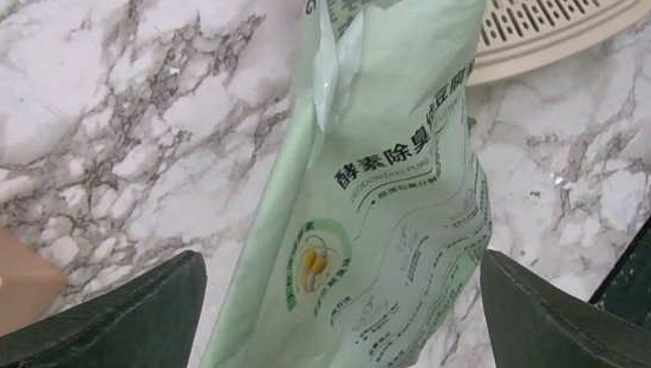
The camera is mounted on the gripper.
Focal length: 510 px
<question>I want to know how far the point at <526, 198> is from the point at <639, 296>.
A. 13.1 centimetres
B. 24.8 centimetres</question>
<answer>A.</answer>
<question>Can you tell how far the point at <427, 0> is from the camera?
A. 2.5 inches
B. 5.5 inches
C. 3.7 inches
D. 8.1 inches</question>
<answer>D.</answer>
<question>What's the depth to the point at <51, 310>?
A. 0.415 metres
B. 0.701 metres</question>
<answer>A.</answer>
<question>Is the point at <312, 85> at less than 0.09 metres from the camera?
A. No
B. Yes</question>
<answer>A.</answer>
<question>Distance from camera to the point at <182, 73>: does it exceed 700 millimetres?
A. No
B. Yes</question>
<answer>A.</answer>
